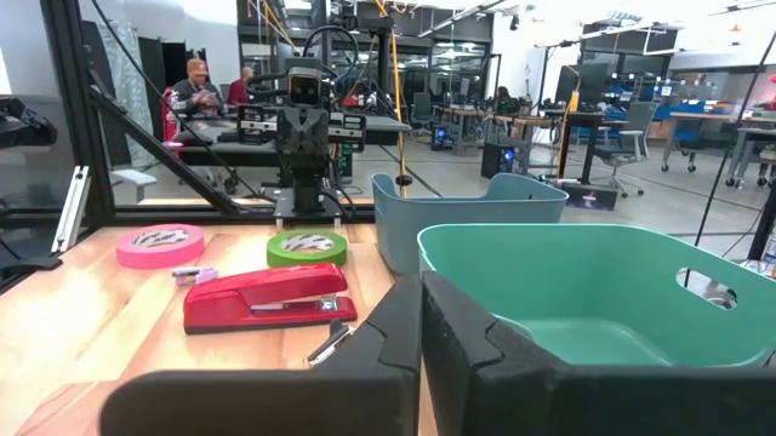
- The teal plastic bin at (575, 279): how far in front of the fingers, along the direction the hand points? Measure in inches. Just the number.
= 11.9
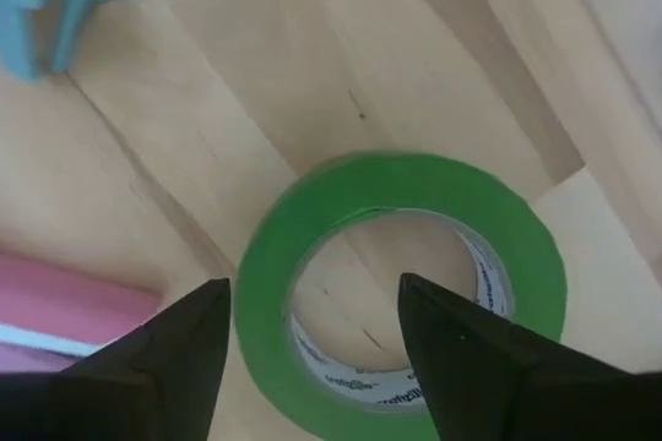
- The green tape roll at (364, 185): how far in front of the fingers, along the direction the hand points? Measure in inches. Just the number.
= 1.4
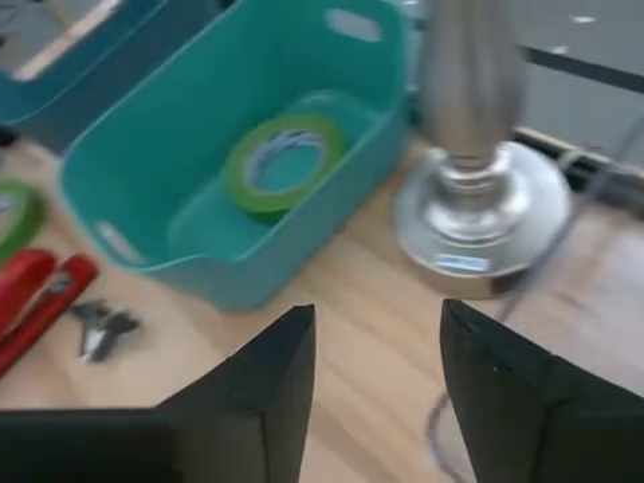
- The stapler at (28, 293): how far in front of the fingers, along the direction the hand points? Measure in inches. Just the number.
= 10.3
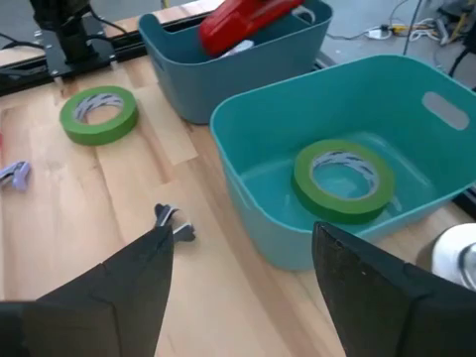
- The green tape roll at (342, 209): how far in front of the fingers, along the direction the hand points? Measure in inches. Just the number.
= 9.3
